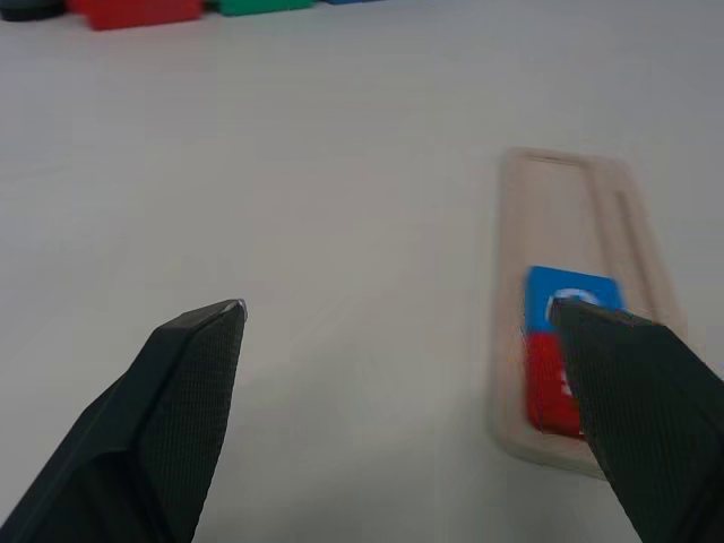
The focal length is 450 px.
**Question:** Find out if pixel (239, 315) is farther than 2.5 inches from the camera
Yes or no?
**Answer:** Yes

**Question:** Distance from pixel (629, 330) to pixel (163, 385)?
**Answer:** approx 3.0 inches

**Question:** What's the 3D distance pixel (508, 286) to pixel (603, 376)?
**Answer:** roughly 3.9 inches

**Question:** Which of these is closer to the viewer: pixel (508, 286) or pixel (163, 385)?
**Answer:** Pixel (163, 385) is nearer the lens.

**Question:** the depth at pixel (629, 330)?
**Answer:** Roughly 3.0 inches.

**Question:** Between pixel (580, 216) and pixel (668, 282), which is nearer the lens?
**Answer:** Pixel (668, 282), I think.

